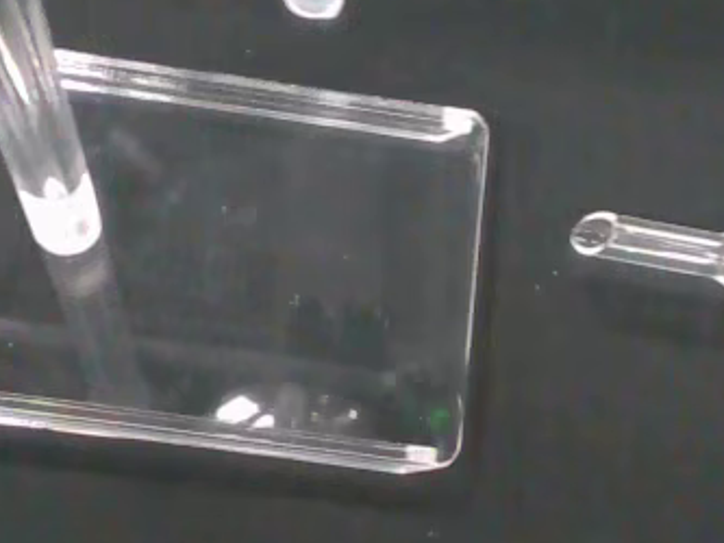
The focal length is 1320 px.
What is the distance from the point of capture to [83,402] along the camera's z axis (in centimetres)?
30.9

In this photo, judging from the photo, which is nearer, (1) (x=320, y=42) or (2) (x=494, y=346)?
(2) (x=494, y=346)

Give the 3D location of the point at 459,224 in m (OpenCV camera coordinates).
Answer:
(0.025, -0.012, 0.335)

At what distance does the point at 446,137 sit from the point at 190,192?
67 millimetres

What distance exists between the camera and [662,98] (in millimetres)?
356

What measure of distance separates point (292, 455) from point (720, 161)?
138mm

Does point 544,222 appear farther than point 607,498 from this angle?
Yes

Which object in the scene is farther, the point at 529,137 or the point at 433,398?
the point at 529,137

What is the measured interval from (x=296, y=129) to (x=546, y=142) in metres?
0.065

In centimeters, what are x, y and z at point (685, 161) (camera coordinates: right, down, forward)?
(8.5, -2.9, 34.9)

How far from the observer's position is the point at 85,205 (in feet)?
1.006

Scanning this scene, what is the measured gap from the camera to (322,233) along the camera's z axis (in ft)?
1.086

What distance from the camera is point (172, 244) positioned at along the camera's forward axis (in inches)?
12.85

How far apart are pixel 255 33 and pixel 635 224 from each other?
111 millimetres

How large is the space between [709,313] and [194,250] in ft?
0.424

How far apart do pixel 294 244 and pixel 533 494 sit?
8.5 cm

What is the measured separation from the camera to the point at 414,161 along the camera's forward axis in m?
0.341

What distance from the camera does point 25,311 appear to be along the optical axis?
31.7 centimetres

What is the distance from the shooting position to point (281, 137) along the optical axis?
13.41 inches

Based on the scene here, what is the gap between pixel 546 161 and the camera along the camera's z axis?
34.6 cm

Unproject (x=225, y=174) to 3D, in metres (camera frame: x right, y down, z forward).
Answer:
(-0.034, -0.024, 0.335)
